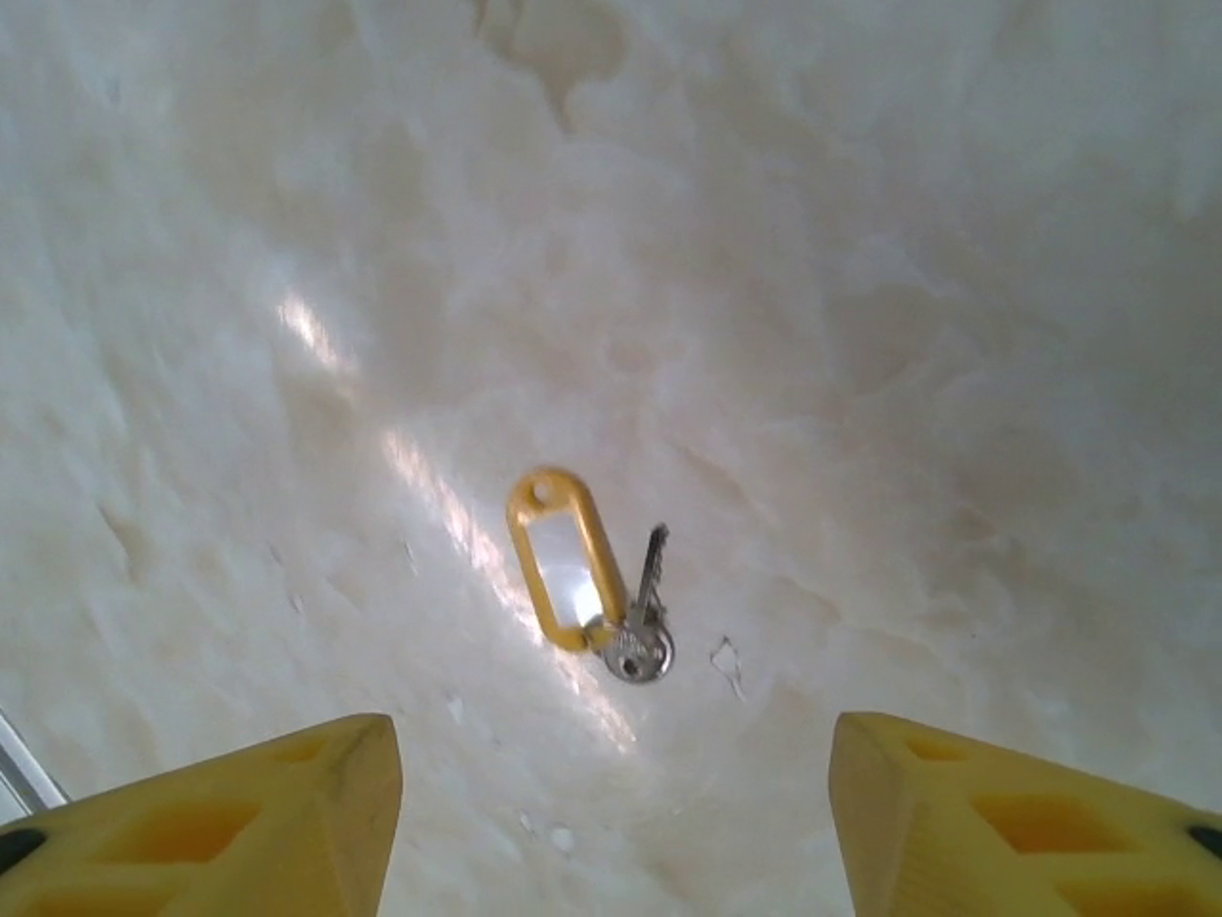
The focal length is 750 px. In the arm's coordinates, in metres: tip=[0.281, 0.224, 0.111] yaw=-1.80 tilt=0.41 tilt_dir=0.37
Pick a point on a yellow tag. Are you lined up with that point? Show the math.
Yellow tag: at (558, 554)
Spot straight below the gripper: (706, 563)
Gap right in the image ≈ -0.039 m
Gap up in the image ≈ 0.000 m
Image right, in the arm's axes = (cos(yaw), sin(yaw)) = (cos(-1.80), sin(-1.80)) = (-0.227, -0.974)
Image up, in the arm's axes = (-sin(yaw), cos(yaw)) = (0.974, -0.227)
Move = gap right × image right + gap up × image up = -0.039 × (-0.227, -0.974) + 0.000 × (0.974, -0.227) = (0.009, 0.038) m
Target = tip + move = (0.281, 0.224) + (0.009, 0.038) = (0.290, 0.262) m
Length of the move = √(0.009² + 0.038²) = 0.039 m
Lined up (within 0.02 m)? 0.039 ≥ 0.02, so no
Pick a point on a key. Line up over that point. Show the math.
Key: at (640, 619)
Spot straight below the gripper: (706, 563)
Gap right in the image ≈ -0.017 m
Gap up in the image ≈ -0.016 m
Image right, in the arm's axes = (cos(yaw), sin(yaw)) = (cos(-1.80), sin(-1.80)) = (-0.227, -0.974)
Image up, in the arm's axes = (-sin(yaw), cos(yaw)) = (0.974, -0.227)
Move = gap right × image right + gap up × image up = -0.017 × (-0.227, -0.974) + (-0.016) × (0.974, -0.227) = (-0.012, 0.020) m
Target = tip + move = (0.281, 0.224) + (-0.012, 0.020) = (0.269, 0.244) m
Length of the move = √((-0.012)² + 0.020²) = 0.023 m
Already lined up (within 0.02 m)? 0.023 ≥ 0.02, so no
